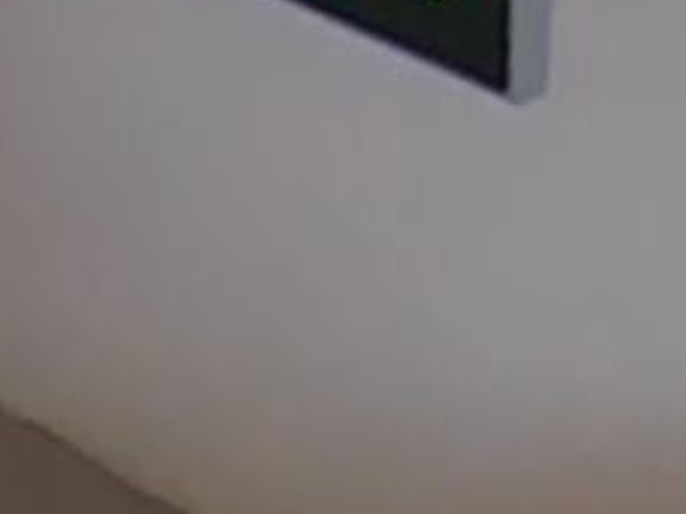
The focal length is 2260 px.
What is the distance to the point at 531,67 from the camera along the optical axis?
106.7cm

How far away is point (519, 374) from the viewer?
120.7cm

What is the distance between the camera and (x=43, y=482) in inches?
59.50

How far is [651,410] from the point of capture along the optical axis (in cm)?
120.5

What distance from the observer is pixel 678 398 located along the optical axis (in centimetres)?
120.1

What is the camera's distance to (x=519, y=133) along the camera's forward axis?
1114mm

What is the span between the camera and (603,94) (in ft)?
3.547
